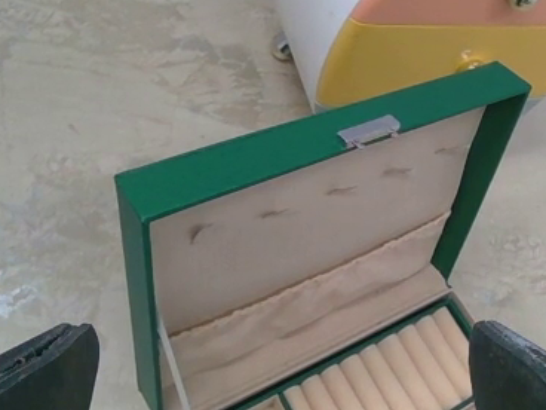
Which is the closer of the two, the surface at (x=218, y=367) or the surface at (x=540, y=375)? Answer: surface at (x=540, y=375)
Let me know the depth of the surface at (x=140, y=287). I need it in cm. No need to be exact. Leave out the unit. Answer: 29
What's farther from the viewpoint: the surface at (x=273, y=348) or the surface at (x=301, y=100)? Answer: surface at (x=301, y=100)
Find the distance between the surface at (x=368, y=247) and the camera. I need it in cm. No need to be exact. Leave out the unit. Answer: 40
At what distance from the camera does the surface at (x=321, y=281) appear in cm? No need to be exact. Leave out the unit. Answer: 38
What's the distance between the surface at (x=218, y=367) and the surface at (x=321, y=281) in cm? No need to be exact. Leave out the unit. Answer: 8
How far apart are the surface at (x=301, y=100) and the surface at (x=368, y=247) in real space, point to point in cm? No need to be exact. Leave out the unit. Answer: 25
